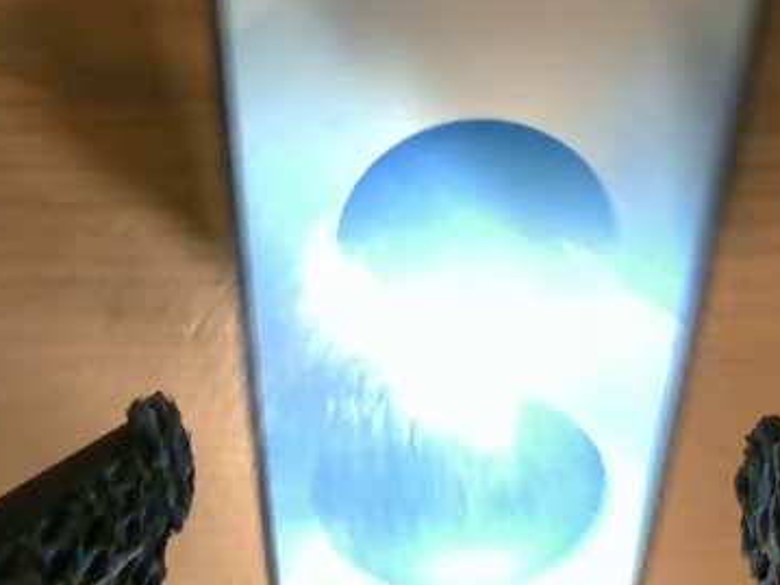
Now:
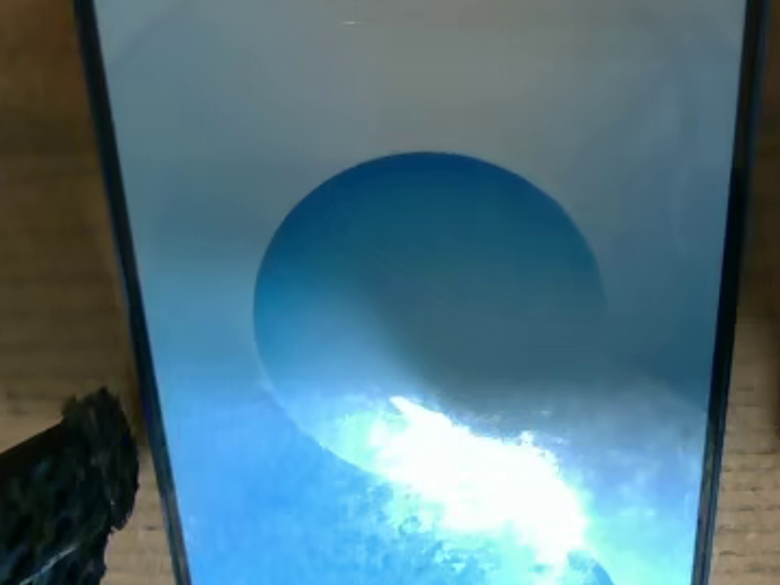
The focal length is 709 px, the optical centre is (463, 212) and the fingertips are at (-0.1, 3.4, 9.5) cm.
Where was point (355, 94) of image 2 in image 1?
[430, 71]
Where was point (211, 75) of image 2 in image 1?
[314, 48]
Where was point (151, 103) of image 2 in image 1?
[262, 69]
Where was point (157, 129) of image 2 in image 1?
[266, 90]
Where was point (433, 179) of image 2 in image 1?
[486, 142]
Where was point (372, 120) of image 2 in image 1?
[448, 91]
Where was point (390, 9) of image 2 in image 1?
[470, 7]
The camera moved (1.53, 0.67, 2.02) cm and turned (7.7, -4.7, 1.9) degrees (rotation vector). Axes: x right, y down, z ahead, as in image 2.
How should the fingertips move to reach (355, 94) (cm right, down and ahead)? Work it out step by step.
In image 1: (430, 71)
Lens distortion: small
Corrected for the turn = (430, 71) rotated by (-7.7, 4.7, -1.9) degrees = (485, 168)
Disparity in x = 485 − 355 = 130 px
Pixels from centre = 485 − 463 = 22 px
Depth = (focal length × move right − pixels from centre × move ahead) ÷ disparity = (709 × 1.53 − 22 × 2.02) ÷ 130 = (1084.77 − 44.44) ÷ 130 = 1040.33 ÷ 130 = 8.0 cm
Right of the camera = (x − centre x) × depth ÷ focal length = (355 − 463) × 8.0 ÷ 709 = -1.2 cm
Down from the camera = (y − centre y) × depth ÷ focal length = (94 − 212) × 8.0 ÷ 709 = -1.3 cm
From the fingertips = (right, down, depth) − fingertips = (-1.2, -1.3, 8.0) − (-0.1, 3.4, 9.5) = (-1.1, -4.7, -1.5) cm
Would closing now pinch that exact spot? no
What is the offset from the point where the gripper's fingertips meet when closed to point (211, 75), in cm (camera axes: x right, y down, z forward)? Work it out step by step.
In image 1: (314, 48)
Lens distortion: small
Corrected for the turn = (314, 48) rotated by (-7.7, 4.7, -1.9) degrees = (373, 151)
Disparity in x = 373 − 211 = 162 px
Pixels from centre = 373 − 463 = -90 px
Depth = (focal length × move right − pixels from centre × move ahead) ÷ disparity = (709 × 1.53 − (-90) × 2.02) ÷ 162 = (1084.77 − (-181.8)) ÷ 162 = 1266.57 ÷ 162 = 7.8 cm
Right of the camera = (x − centre x) × depth ÷ focal length = (211 − 463) × 7.8 ÷ 709 = -2.8 cm
Down from the camera = (y − centre y) × depth ÷ focal length = (75 − 212) × 7.8 ÷ 709 = -1.5 cm
From the fingertips = (right, down, depth) − fingertips = (-2.8, -1.5, 7.8) − (-0.1, 3.4, 9.5) = (-2.7, -4.9, -1.7) cm
Would closing now pinch that exact spot? no
